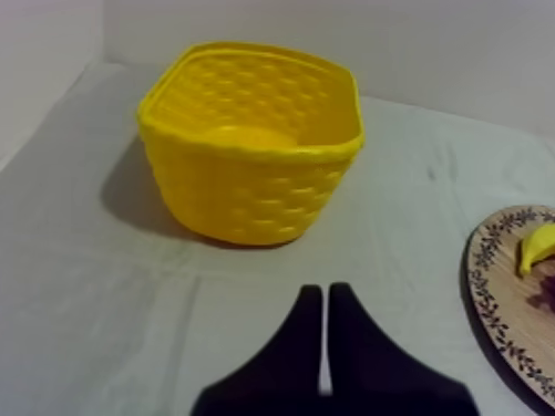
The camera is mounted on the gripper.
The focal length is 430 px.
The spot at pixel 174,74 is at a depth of 419 millimeters.
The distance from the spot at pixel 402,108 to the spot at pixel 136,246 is 480 millimeters.
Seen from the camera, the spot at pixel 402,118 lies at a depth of 634 millimeters.
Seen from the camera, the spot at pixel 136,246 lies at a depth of 374 millimeters.
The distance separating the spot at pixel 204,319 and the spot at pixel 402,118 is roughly 457 millimeters.
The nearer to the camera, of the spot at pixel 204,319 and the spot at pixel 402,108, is the spot at pixel 204,319.
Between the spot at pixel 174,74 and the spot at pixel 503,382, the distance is 425 millimeters.
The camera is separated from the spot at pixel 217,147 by 308 millimeters.
